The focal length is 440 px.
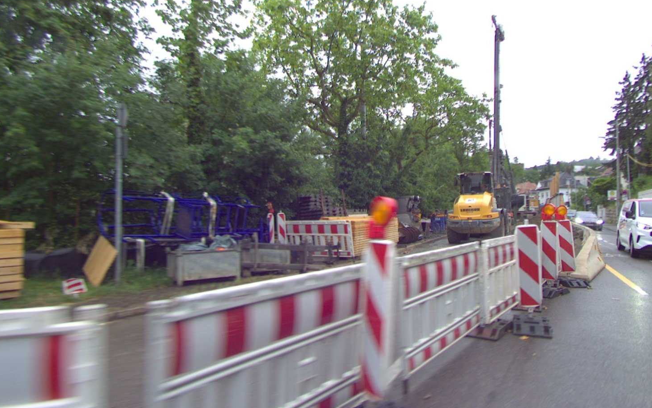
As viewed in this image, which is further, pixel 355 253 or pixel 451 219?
pixel 451 219

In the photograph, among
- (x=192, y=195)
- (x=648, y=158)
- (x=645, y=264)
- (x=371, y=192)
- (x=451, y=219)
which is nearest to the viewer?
(x=192, y=195)

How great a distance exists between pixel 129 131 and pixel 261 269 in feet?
12.5

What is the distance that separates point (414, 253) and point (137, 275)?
904 centimetres

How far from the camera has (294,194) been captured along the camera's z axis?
13952 mm

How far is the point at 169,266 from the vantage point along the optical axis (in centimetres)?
863

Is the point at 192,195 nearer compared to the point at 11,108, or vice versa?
the point at 11,108

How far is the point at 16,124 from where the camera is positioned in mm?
7359

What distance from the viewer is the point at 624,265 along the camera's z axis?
11765 millimetres

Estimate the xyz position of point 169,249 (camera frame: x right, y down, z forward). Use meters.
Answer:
(-3.07, 0.87, 8.73)

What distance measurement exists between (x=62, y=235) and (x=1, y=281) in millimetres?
2806

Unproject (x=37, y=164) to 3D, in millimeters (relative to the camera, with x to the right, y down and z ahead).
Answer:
(-5644, -734, 8686)

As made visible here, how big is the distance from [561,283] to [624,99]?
5883cm

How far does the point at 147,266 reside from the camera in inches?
324

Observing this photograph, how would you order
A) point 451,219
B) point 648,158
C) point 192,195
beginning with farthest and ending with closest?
point 648,158 > point 451,219 > point 192,195

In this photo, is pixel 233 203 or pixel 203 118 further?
pixel 203 118

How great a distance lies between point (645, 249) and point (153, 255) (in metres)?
14.6

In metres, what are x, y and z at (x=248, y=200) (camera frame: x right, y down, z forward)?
(-1.93, -0.09, 11.08)

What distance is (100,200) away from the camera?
901 cm

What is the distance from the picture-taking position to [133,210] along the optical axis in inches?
367

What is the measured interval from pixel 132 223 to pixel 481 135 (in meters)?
55.3

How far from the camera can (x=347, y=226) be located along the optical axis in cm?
1183

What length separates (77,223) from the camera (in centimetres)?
913
